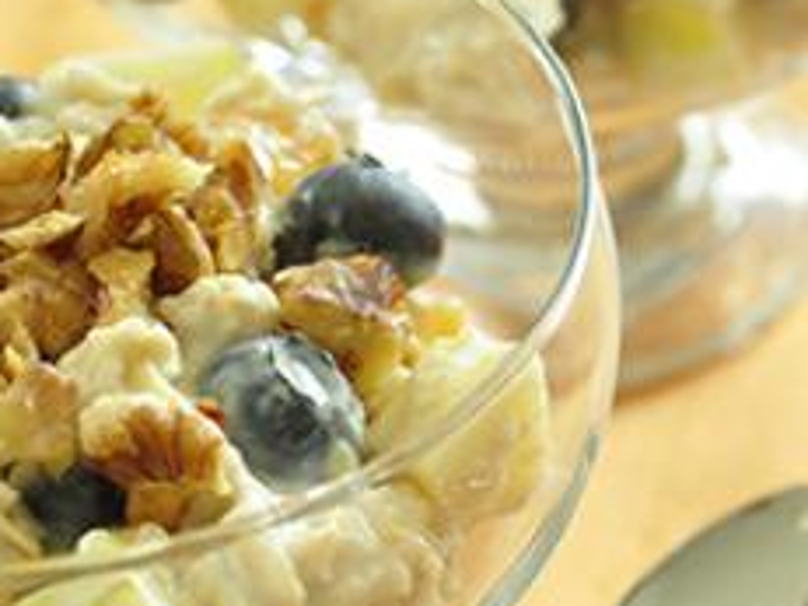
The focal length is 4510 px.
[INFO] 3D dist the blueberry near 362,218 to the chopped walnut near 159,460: 4.3 centimetres
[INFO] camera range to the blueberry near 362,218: 40.5 centimetres
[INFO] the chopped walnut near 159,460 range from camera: 37.1 centimetres
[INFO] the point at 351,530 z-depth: 37.1 centimetres
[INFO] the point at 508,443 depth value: 38.6 centimetres
